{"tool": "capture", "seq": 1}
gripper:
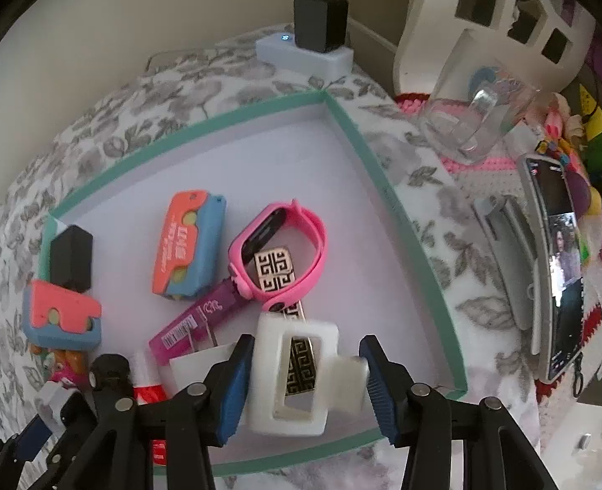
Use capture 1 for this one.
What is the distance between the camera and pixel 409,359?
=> approximately 13.0 cm
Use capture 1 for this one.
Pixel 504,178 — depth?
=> approximately 19.8 cm
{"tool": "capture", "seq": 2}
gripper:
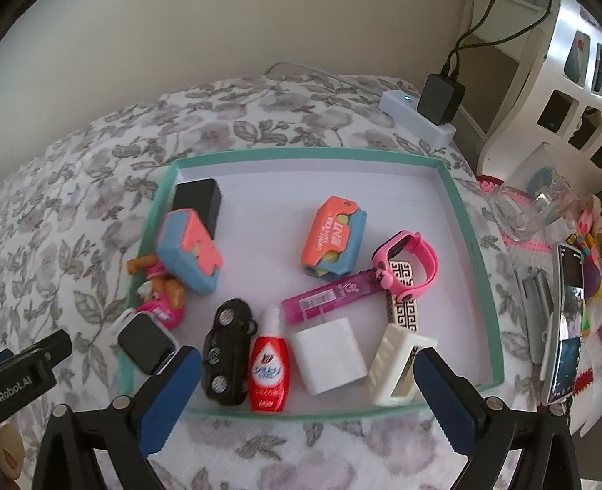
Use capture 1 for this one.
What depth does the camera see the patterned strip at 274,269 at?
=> approximately 14.0 cm
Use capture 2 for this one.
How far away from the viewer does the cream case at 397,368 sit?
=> approximately 13.4 cm
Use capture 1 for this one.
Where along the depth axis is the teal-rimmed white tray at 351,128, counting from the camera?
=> approximately 16.9 cm
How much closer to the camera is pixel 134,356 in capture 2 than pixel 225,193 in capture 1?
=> 5.6 cm
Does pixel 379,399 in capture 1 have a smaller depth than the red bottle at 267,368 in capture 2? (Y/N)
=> Y
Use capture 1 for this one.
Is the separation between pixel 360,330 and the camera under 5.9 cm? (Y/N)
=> N
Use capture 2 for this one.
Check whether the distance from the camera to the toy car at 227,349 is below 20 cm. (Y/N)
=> Y
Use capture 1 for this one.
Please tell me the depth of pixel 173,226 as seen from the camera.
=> approximately 14.8 cm
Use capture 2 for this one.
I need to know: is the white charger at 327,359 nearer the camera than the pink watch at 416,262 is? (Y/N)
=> Y
